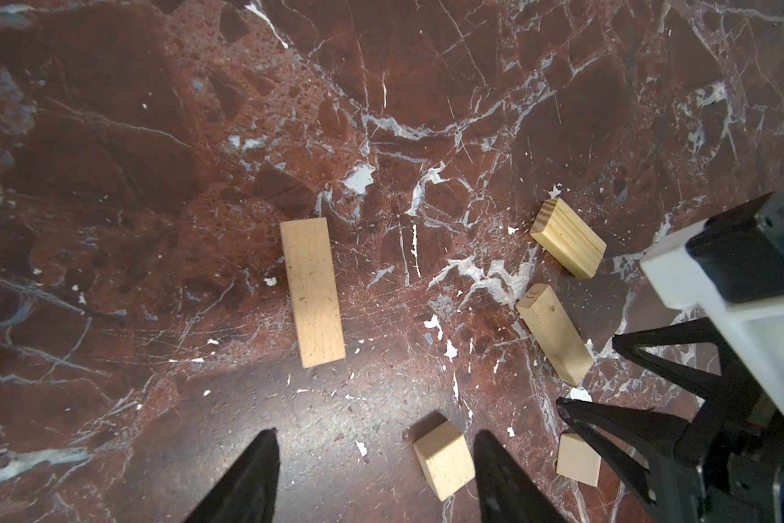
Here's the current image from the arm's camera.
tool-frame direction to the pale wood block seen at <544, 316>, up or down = Down.
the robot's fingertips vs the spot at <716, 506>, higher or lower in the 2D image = Higher.
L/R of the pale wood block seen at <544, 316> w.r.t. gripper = Right.
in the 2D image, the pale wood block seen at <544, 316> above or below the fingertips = Above.
